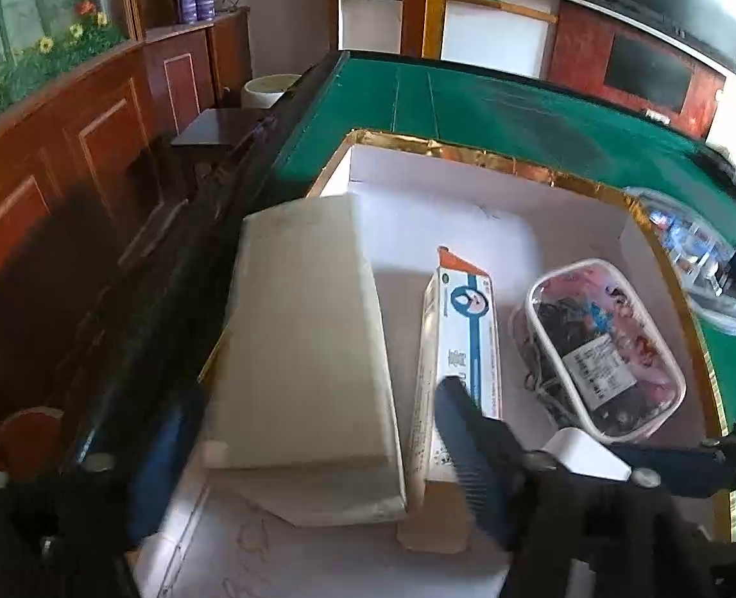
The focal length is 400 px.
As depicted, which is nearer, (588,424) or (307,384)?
(307,384)

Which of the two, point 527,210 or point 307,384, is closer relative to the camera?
point 307,384

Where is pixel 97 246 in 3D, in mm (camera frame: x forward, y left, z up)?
(870, 720, 136)

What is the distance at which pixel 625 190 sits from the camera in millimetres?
338

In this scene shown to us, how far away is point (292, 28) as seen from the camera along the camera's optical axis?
130.8 cm

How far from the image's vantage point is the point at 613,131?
0.455 m

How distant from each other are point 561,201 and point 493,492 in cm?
24.2

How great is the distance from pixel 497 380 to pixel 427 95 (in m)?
0.400

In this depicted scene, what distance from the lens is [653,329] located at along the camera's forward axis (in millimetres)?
165

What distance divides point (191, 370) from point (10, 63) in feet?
3.007

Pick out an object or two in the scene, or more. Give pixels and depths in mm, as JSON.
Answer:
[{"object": "white soft pack", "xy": [310, 334], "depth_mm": 102}, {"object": "wood-panelled wall", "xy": [2, 231], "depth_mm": 523}, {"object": "plug adapter", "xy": [579, 453], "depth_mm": 111}]

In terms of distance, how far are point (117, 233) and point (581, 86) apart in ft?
6.131

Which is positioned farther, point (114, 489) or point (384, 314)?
point (384, 314)

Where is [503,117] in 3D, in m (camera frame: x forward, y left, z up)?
(0.419, -0.168, 0.214)

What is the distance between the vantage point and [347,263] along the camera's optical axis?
120 millimetres

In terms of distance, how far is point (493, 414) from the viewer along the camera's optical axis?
6.00 inches

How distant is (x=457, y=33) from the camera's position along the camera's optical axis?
49.93 inches

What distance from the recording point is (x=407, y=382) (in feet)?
0.584
